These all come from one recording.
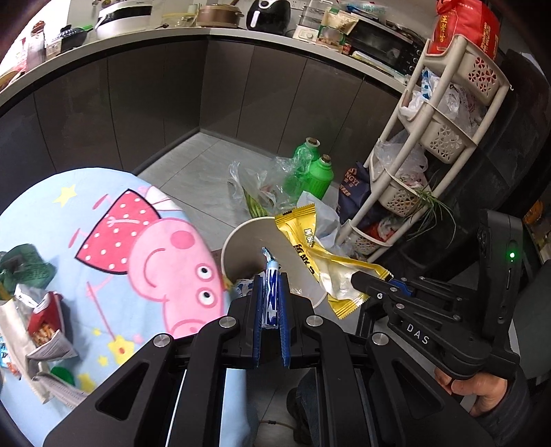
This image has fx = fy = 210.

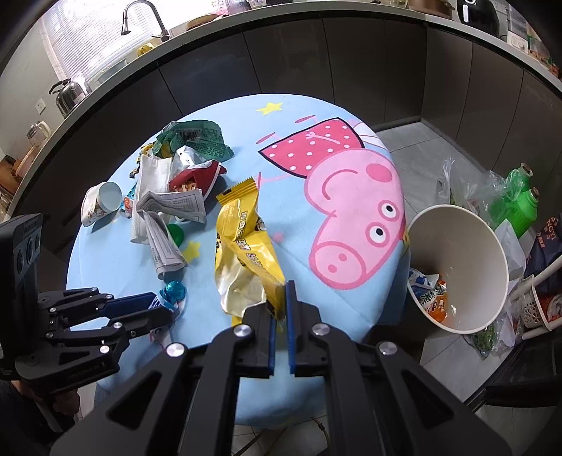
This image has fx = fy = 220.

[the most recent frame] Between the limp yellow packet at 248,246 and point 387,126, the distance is 136.7 cm.
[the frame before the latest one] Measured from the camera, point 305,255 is 19.5 cm away.
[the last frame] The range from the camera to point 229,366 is 6.0 cm.
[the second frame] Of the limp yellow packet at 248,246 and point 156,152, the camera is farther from point 156,152.
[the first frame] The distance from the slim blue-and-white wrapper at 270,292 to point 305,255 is 9.4 cm.
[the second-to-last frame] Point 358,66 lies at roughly 72.3 cm from the camera.
